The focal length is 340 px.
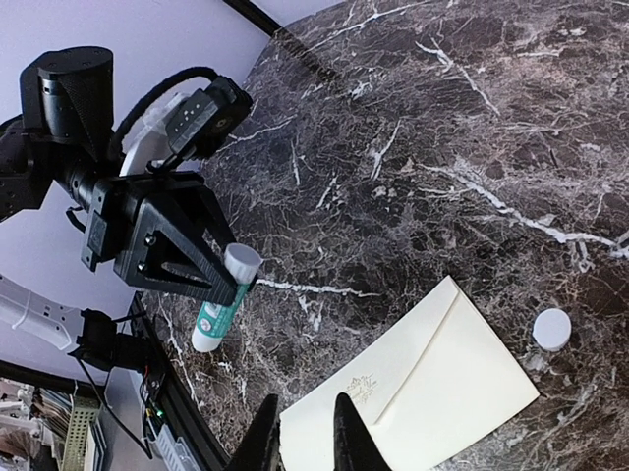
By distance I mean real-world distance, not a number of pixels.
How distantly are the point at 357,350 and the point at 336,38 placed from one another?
18.45 inches

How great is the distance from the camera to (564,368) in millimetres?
151

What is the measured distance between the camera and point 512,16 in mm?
254

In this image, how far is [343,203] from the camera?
33.9cm

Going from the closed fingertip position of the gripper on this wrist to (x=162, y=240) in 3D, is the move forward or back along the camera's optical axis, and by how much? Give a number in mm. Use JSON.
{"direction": "forward", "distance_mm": 106}

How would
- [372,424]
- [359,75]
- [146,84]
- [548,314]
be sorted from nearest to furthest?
[548,314]
[372,424]
[359,75]
[146,84]

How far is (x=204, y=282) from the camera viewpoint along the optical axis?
0.662 ft

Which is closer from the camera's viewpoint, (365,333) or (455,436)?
(455,436)

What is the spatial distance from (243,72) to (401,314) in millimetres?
706

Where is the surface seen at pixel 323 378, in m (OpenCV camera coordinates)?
(0.016, 0.125, 0.278)

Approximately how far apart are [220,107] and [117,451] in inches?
28.54

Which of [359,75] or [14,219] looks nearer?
[359,75]

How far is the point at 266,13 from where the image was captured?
69.9cm

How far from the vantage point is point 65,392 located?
0.616 m

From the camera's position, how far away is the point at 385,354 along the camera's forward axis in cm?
24.4

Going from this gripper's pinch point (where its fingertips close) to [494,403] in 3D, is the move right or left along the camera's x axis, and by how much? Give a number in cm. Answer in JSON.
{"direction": "right", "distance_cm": 12.0}

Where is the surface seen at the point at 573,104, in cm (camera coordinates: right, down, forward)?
(21.1, -10.4, 19.3)

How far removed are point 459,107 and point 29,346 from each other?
35.76 inches

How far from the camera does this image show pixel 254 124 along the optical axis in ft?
1.849

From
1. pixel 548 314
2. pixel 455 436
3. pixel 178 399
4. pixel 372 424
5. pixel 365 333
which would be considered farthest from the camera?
pixel 178 399

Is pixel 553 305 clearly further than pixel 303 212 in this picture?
No

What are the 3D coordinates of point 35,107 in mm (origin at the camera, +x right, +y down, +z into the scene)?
(-194, -93, 176)

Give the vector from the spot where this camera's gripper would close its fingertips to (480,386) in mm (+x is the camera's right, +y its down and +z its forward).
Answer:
(114, 46, 91)

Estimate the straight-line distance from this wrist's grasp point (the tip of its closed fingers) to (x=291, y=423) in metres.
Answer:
0.223

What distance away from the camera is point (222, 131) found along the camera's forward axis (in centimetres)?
20.1

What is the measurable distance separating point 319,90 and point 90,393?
84.0 cm

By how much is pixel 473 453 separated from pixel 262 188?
0.394 m
